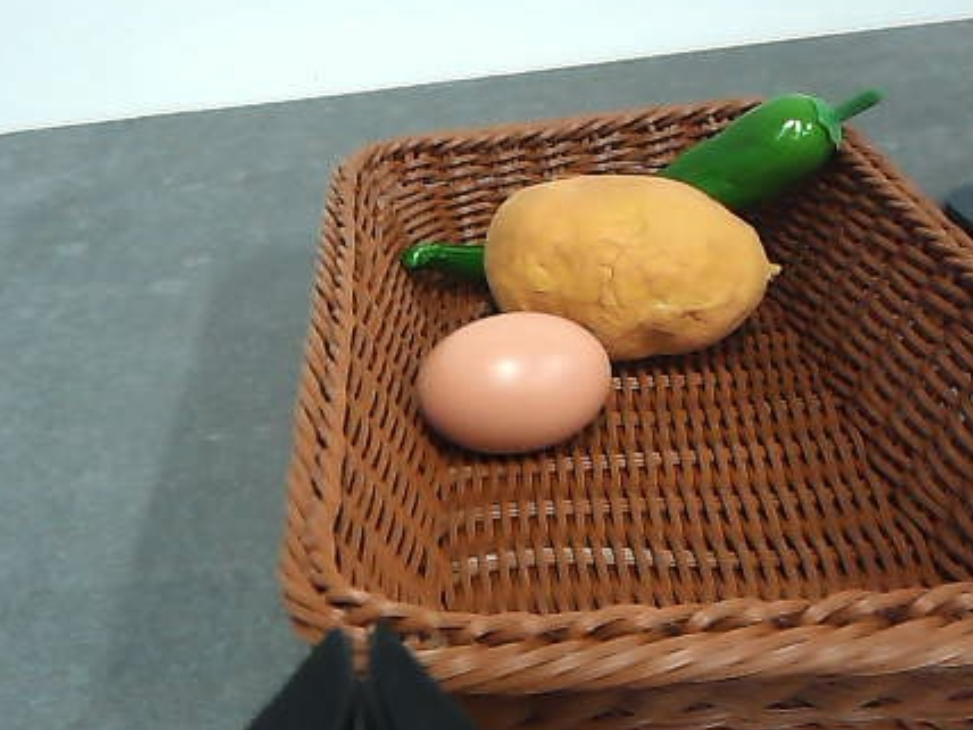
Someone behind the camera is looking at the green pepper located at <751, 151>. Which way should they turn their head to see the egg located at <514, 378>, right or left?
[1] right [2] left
2
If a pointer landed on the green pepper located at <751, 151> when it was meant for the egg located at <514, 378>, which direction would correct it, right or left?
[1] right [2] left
2
